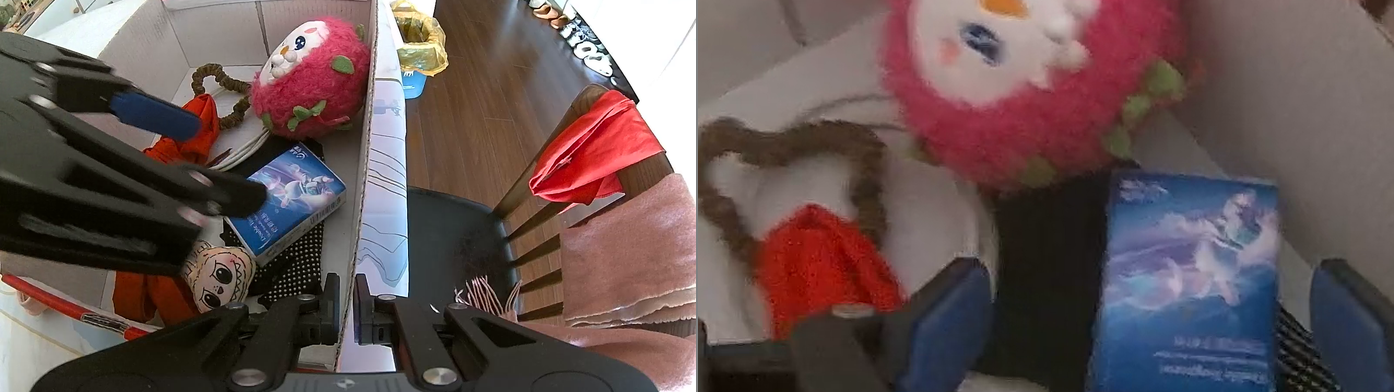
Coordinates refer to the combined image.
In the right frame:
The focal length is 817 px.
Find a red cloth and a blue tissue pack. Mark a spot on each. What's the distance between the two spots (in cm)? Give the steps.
Red cloth: at (824, 272), depth ≈ 20.7 cm
Blue tissue pack: at (1182, 294), depth ≈ 22.6 cm
Gap in the image plane ≈ 9.9 cm
Depth gap = 22.6 − 20.7 = 1.9 cm
Distance = √(gap in the image plane² + depth gap²) = √(9.9² + 1.9²) = 10.1 cm
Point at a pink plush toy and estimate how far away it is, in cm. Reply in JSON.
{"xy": [1032, 28], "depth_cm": 21.5}
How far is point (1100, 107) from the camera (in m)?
0.221
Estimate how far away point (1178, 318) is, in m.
0.222
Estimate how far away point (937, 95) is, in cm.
22.9
